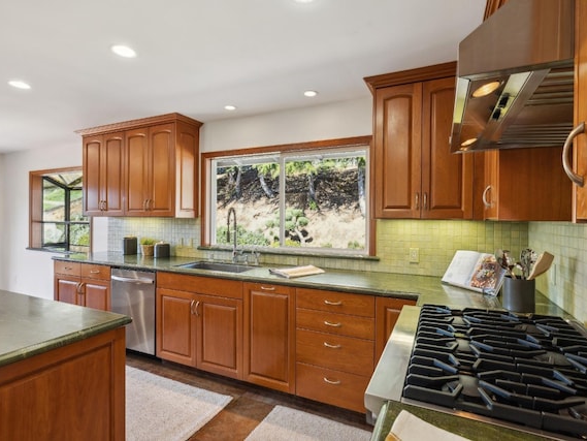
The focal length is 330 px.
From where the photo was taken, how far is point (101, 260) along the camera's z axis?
3.38 metres

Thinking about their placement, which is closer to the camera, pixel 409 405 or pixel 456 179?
pixel 409 405

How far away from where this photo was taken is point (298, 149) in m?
3.10

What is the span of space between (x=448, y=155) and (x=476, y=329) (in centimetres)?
133

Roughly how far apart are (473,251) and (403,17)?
1602mm

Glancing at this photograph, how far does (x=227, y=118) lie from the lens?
3438 millimetres

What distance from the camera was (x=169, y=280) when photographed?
292cm

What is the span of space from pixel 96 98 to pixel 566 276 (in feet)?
11.7

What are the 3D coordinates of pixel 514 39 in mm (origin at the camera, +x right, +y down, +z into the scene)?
(458, -375, 675)

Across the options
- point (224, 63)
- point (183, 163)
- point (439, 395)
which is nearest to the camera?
point (439, 395)

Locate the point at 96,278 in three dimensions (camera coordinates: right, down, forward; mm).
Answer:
(-1940, 569, 3350)

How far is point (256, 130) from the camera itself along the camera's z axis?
3.32 m

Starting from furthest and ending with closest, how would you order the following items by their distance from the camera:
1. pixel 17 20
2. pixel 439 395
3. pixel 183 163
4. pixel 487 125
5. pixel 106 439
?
pixel 183 163
pixel 17 20
pixel 106 439
pixel 487 125
pixel 439 395

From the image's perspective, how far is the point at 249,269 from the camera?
117 inches

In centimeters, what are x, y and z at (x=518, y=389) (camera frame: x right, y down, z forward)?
(56, 42, 81)

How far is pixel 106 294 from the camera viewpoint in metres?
3.28

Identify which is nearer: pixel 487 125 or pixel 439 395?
pixel 439 395

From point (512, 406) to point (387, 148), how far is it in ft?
6.27

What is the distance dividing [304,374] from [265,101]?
2233 mm

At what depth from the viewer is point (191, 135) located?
3.55m

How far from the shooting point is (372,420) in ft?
2.88

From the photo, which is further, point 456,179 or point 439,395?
point 456,179

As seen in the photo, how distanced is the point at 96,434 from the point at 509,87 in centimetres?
192
